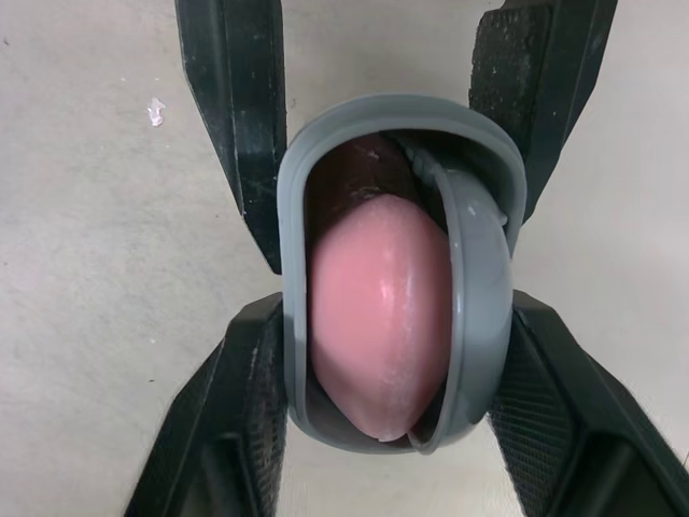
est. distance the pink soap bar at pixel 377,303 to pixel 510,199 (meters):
0.03
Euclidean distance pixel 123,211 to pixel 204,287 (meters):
0.03
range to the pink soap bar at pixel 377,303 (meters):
0.06
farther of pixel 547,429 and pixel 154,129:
pixel 154,129
